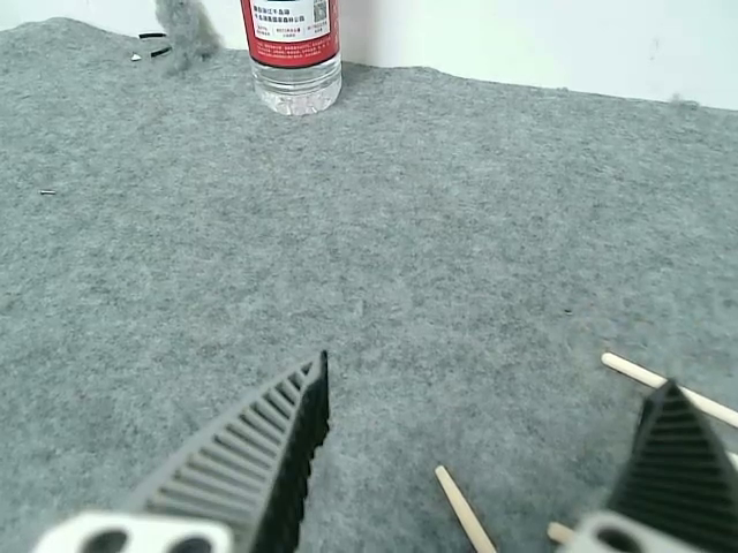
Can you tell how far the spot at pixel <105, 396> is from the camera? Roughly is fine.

22 centimetres

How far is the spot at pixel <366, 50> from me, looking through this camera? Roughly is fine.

40 centimetres

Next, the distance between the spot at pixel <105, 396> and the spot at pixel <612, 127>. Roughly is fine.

34 centimetres

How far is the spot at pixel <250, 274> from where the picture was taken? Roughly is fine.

26 centimetres

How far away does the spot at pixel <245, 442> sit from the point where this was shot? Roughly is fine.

9 centimetres

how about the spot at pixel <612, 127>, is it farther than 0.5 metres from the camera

No

